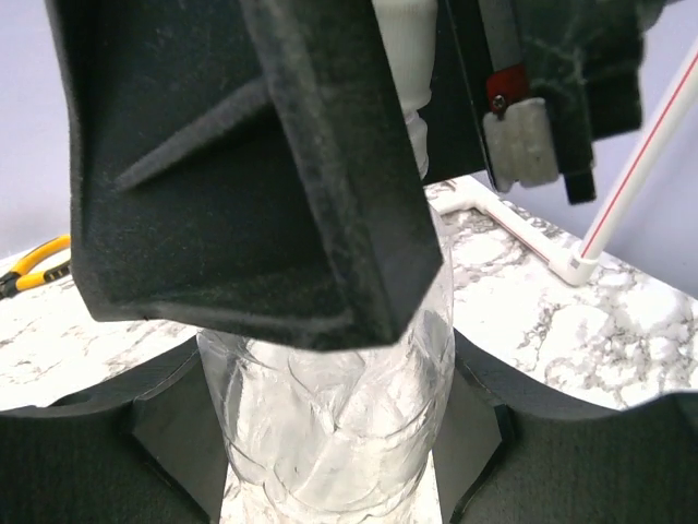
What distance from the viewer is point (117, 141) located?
0.214 feet

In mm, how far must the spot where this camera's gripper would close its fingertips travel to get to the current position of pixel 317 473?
69

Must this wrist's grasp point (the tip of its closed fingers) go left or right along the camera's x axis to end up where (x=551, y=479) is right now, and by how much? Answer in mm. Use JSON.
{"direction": "right", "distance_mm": 33}

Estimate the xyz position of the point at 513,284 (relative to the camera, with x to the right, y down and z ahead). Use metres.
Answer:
(0.211, 0.022, 0.560)

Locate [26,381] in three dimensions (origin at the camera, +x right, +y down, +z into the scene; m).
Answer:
(-0.319, 0.112, 0.413)

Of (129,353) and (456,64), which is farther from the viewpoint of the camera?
(129,353)

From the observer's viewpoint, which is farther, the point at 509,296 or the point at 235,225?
the point at 509,296

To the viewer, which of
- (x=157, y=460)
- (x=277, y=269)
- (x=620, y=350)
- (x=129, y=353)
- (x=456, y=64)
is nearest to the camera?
(x=277, y=269)

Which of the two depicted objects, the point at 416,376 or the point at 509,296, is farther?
the point at 509,296

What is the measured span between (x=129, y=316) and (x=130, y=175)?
2.8cm

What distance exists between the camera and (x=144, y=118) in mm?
61

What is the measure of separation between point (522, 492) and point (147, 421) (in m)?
0.063

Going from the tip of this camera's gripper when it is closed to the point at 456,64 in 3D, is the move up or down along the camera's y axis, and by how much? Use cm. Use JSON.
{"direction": "up", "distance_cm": 7.0}

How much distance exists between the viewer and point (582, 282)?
0.556 meters

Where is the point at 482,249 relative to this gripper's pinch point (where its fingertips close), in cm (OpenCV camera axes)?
(19.2, -4.4, 45.9)

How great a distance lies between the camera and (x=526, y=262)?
1.946 ft

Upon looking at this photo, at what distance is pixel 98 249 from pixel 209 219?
0.100 feet

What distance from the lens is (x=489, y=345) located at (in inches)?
19.13

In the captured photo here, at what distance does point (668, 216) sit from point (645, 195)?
0.041 m

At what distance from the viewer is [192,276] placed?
0.068 m

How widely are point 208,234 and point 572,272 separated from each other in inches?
22.56

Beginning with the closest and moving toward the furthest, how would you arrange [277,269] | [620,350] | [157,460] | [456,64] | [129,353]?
[277,269]
[157,460]
[456,64]
[129,353]
[620,350]

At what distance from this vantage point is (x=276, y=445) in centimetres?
8.5

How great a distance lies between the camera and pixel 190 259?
2.63 inches

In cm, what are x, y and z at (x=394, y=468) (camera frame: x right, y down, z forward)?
(0.8, 4.0, 8.5)

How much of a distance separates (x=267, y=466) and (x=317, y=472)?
13 mm

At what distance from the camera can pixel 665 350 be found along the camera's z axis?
19.60 inches
